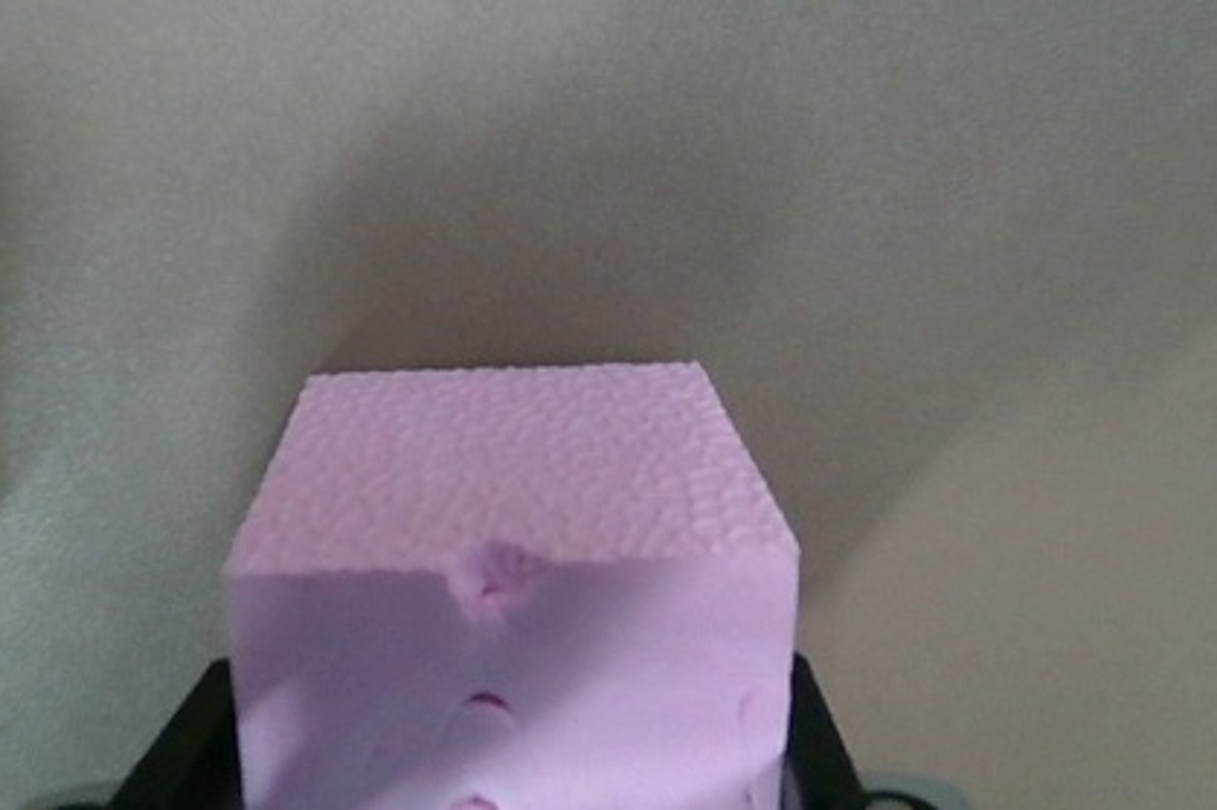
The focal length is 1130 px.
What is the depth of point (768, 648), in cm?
11.9
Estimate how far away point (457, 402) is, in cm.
15.7
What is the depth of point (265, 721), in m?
0.116
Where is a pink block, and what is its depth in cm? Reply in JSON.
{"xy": [515, 582], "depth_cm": 11.5}
